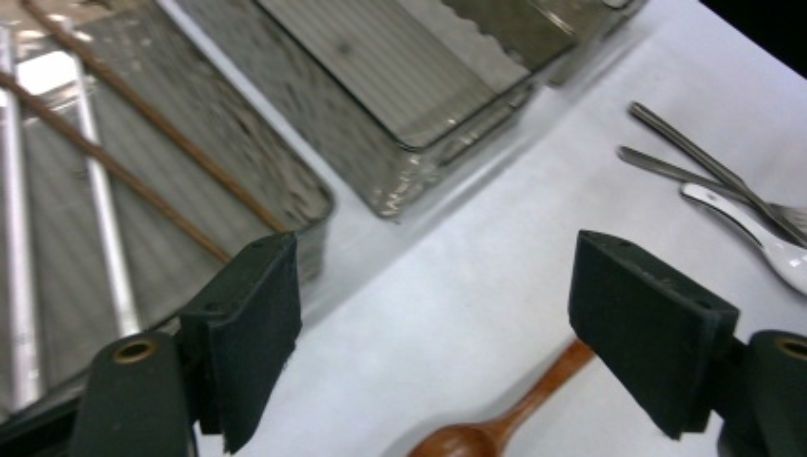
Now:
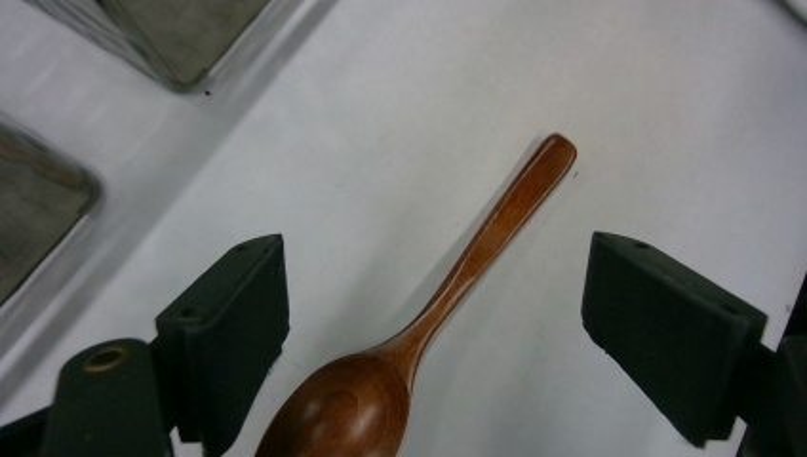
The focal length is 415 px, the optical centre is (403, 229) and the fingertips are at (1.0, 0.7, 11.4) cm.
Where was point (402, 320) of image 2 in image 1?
[498, 408]
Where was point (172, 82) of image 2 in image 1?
[381, 212]
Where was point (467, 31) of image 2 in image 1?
[562, 226]
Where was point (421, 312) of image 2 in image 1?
[514, 406]
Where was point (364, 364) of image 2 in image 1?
[471, 433]
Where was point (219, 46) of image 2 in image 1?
[413, 197]
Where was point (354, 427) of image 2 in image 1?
out of view
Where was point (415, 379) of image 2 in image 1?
[499, 455]
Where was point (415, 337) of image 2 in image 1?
[508, 423]
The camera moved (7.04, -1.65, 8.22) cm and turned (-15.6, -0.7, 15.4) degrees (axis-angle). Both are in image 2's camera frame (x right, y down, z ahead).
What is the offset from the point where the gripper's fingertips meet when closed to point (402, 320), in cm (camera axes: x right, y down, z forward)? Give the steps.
Same point in image 1: (498, 408)
Lens distortion: small
Corrected for the turn = (498, 408) rotated by (15.6, 0.7, -15.4) degrees = (524, 257)
Shift in x = 524 − 402 = 122 px
Pixels from centre = 524 − 403 = 121 px
Depth = (focal length × move right − pixels from centre × move ahead) ÷ shift = (415 × 7.04 − 121 × 8.22) ÷ 122 = (2921.6 − 994.62) ÷ 122 = 1926.98 ÷ 122 = 15.8 cm
Right of the camera = (x − centre x) × depth ÷ focal length = (402 − 403) × 15.8 ÷ 415 = 0.0 cm
Down from the camera = (y − centre y) × depth ÷ focal length = (320 − 229) × 15.8 ÷ 415 = 3.5 cm
From the fingertips = (right, down, depth) − fingertips = (0.0, 3.5, 15.8) − (1.0, 0.7, 11.4) = (-1.0, 2.8, 4.4) cm
Between the fingers? no
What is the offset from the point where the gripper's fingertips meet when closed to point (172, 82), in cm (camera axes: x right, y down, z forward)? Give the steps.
Same point in image 1: (381, 212)
Lens distortion: small
Corrected for the turn = (381, 212) rotated by (15.6, 0.7, -15.4) degrees = (366, 102)
Shift in x = 366 − 172 = 194 px
Pixels from centre = 366 − 403 = -37 px
Depth = (focal length × move right − pixels from centre × move ahead) ÷ shift = (415 × 7.04 − (-37) × 8.22) ÷ 194 = (2921.6 − (-304.14)) ÷ 194 = 3225.74 ÷ 194 = 16.6 cm
Right of the camera ≈ -9.4 cm
Down from the camera ≈ -5.9 cm
From the fingertips = (right, down, depth) − fingertips = (-9.4, -5.9, 16.6) − (1.0, 0.7, 11.4) = (-10.4, -6.6, 5.2) cm
Between the fingers? no
